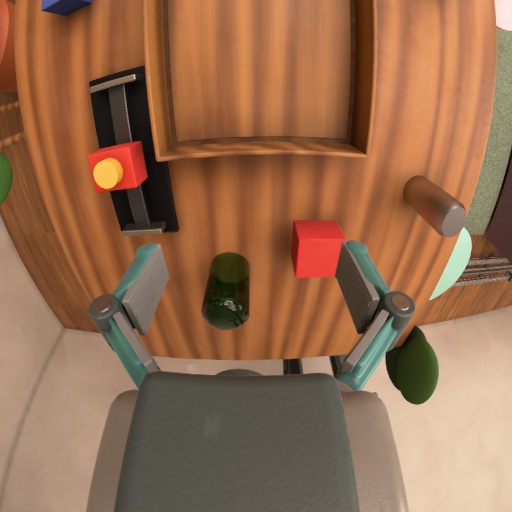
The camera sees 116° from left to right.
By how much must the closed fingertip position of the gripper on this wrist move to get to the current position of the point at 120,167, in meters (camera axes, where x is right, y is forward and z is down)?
(-0.135, 0.084, -0.092)

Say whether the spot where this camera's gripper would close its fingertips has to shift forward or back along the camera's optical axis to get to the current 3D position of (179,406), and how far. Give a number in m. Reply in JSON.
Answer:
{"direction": "back", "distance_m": 0.106}

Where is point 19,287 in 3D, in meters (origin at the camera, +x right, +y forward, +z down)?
(-1.780, 1.298, 0.237)

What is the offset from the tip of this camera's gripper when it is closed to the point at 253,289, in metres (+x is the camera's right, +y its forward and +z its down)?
(-0.001, 0.269, 0.052)

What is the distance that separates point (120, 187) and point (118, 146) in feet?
0.149

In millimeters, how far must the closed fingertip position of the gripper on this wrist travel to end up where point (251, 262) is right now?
237

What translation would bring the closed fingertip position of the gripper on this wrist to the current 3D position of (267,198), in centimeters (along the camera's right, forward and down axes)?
(1.7, 17.7, -7.4)

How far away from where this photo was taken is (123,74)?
205 mm

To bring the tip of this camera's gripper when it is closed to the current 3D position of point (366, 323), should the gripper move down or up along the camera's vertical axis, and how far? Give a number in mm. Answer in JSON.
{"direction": "down", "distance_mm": 28}

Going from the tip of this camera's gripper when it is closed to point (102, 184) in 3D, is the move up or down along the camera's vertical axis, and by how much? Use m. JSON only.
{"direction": "up", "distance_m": 0.076}

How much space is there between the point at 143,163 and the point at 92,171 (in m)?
0.059

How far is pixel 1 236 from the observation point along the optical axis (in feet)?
3.691

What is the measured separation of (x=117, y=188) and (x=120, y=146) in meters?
0.046

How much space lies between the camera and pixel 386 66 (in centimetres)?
20.7

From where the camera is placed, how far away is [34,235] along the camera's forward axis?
1.216m

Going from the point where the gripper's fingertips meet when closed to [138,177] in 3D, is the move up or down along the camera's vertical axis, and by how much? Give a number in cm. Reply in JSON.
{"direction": "up", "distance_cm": 8.5}

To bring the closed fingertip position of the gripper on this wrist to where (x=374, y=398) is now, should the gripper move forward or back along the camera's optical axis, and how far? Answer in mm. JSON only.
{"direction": "back", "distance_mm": 87}

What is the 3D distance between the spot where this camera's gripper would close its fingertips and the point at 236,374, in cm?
10.1

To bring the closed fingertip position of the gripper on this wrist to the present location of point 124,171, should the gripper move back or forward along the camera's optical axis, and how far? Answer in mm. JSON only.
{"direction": "forward", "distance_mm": 89}

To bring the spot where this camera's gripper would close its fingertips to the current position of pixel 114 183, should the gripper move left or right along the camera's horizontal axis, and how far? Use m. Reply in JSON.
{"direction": "left", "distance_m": 0.140}
